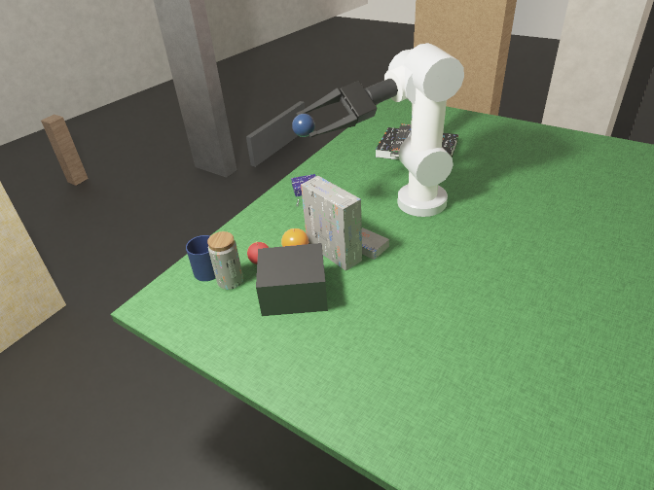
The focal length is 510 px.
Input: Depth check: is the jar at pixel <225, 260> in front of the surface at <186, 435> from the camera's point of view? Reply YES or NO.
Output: YES
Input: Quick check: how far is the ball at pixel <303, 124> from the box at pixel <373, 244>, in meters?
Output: 0.36
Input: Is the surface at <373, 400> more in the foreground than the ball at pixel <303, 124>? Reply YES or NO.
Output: YES
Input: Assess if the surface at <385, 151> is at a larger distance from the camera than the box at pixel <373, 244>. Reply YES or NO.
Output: YES
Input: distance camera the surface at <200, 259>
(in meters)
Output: 1.29
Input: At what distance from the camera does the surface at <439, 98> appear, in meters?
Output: 1.29
